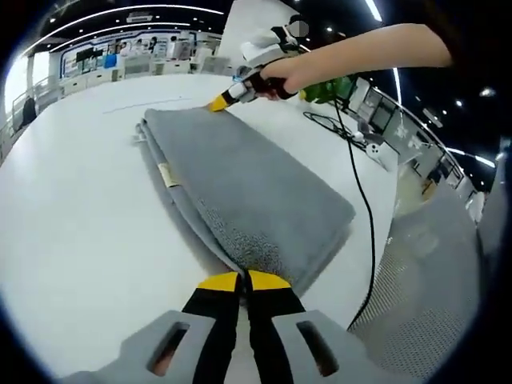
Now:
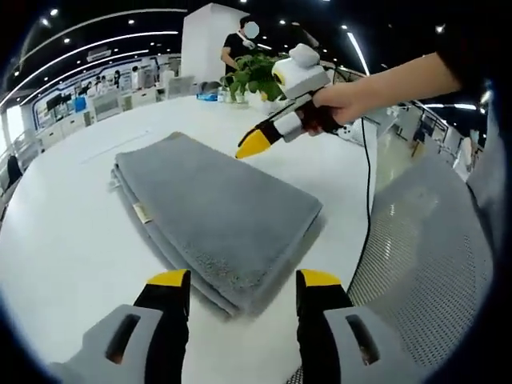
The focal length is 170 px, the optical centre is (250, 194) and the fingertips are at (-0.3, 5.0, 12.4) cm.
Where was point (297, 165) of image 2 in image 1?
[325, 169]
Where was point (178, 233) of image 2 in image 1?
[211, 204]
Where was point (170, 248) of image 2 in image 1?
[197, 219]
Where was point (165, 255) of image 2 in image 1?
[190, 225]
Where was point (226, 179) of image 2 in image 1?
[261, 161]
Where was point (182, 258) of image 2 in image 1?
[210, 236]
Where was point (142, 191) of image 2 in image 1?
[172, 152]
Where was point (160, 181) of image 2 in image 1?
[194, 146]
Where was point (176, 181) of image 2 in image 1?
[212, 150]
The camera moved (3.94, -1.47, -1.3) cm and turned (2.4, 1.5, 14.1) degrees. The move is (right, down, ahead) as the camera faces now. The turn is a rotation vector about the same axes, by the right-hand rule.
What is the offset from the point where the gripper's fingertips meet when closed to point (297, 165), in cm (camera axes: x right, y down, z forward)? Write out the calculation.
Same point in image 1: (325, 169)
Lens distortion: too large to triangulate
Depth ≈ 33.9 cm
Right of the camera ≈ 9.7 cm
Down from the camera ≈ -6.1 cm
Offset = (right, down, depth) - fingertips = (9.7, -6.1, 33.9) - (-0.3, 5.0, 12.4) = (10.0, -11.1, 21.5) cm
Between the fingers? no
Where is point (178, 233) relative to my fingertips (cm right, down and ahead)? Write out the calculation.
Same point in image 1: (211, 204)
Lens distortion: too large to triangulate
Depth ≈ 16.1 cm
Right of the camera ≈ -7.3 cm
Down from the camera ≈ 4.0 cm
Offset = (right, down, depth) - fingertips = (-7.3, 4.0, 16.1) - (-0.3, 5.0, 12.4) = (-7.0, -1.0, 3.7) cm
Between the fingers? no
